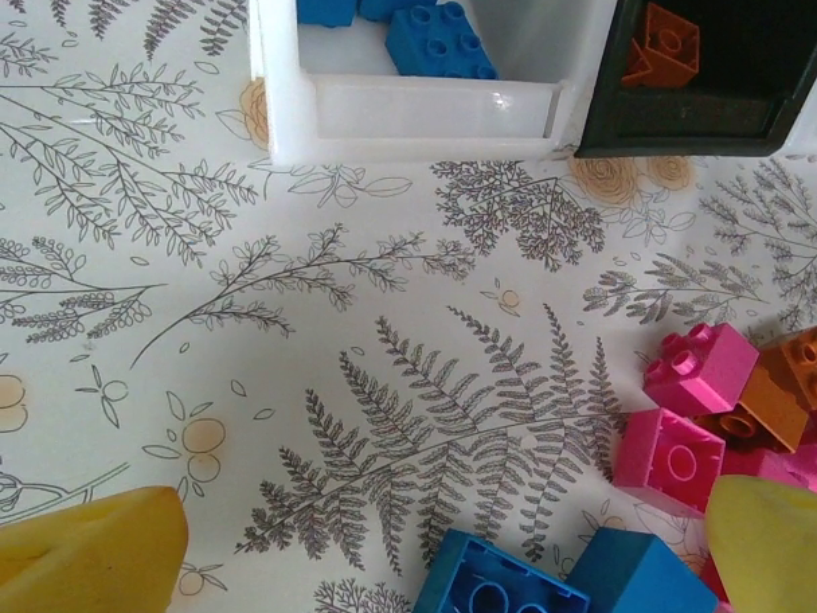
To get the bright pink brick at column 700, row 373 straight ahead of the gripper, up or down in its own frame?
down

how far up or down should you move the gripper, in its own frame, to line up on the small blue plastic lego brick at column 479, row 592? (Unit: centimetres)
down by 7.8 cm

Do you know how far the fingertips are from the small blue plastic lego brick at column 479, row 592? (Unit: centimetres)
approximately 8.9 cm

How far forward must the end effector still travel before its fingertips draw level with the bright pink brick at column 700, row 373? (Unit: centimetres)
approximately 10.0 cm

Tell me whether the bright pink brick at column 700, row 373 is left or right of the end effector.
right

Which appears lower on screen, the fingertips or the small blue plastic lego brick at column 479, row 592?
the small blue plastic lego brick at column 479, row 592

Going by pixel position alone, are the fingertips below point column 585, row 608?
no

